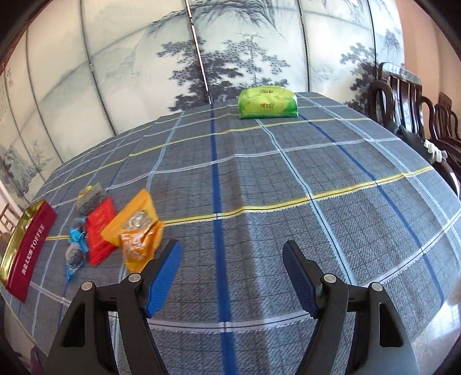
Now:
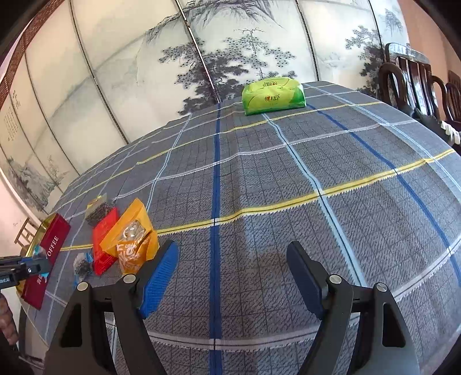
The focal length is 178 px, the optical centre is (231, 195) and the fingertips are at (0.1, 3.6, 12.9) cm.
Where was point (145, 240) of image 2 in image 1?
[151, 230]
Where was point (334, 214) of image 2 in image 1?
[323, 215]
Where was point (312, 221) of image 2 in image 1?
[305, 220]
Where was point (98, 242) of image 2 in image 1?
[95, 231]
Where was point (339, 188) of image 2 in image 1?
[327, 194]
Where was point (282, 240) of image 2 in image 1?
[280, 235]
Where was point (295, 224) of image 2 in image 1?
[291, 222]
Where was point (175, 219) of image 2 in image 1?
[176, 211]
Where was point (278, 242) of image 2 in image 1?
[277, 236]
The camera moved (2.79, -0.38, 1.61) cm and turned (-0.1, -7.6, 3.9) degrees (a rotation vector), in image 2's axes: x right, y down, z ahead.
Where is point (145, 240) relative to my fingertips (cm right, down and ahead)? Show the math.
Same point in image 1: (151, 230)
Lens distortion: too large to triangulate
Depth by eye ≈ 14.7 cm
Right of the camera ≈ -7.9 cm
Down from the camera ≈ 4.1 cm
Offset = (right, down, depth) − fingertips = (-7.9, 4.1, 14.7) − (0.1, 3.6, 12.9) = (-8.0, 0.5, 1.8) cm
Between the fingers? no
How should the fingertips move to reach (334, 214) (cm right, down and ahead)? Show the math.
Same point in image 1: (323, 215)
Lens distortion: large, but it mostly cancels out here
Corrected for the turn = (323, 215) rotated by (0.1, 7.6, -3.9) degrees = (357, 209)
Disparity in x = 357 − 334 = 23 px
Pixels from centre = 357 − 231 = 126 px
Depth = (focal length × move right − pixels from centre × move ahead) / disparity = (178 × 2.79 − 126 × 1.61) / 23 = (496.62 − 202.86) / 23 = 293.76 / 23 = 12.8 cm
Right of the camera ≈ 8.4 cm
Down from the camera ≈ 1.5 cm
Offset = (right, down, depth) − fingertips = (8.4, 1.5, 12.8) − (0.1, 3.6, 12.9) = (8.3, -2.1, -0.1) cm
Between the fingers? no
